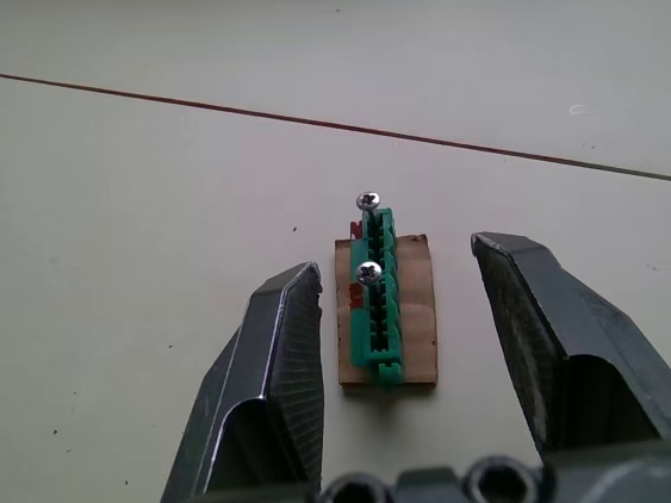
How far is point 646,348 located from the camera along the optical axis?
0.195ft

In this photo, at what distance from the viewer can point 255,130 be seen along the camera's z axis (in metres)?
0.18

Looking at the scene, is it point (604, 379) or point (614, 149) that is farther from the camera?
point (614, 149)

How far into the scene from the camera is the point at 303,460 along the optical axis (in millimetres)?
70

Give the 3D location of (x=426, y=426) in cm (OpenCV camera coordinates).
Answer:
(2.3, 4.5, 11.9)

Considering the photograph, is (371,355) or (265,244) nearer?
(371,355)

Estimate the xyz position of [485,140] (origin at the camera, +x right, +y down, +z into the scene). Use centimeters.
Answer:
(5.3, -3.9, 16.3)

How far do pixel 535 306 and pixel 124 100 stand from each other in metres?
0.21

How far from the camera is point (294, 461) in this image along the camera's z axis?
6.8 cm

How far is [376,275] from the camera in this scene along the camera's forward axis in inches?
4.64

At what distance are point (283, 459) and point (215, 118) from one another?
0.518 ft

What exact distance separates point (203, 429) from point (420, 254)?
0.09 metres

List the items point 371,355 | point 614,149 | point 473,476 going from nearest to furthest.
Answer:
point 473,476, point 371,355, point 614,149

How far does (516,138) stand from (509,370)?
10.1 cm

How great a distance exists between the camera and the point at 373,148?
0.556 feet

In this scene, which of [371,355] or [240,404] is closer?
[240,404]

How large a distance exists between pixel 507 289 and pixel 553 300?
1.1 cm

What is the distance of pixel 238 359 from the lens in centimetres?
7.0

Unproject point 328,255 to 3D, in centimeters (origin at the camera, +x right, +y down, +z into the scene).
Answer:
(-0.2, 0.1, 14.8)

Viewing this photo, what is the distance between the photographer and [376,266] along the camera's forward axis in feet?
0.39

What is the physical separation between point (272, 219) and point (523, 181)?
0.09 metres

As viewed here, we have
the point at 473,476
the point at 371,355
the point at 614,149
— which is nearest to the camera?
the point at 473,476

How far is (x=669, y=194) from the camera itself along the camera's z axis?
0.463 ft
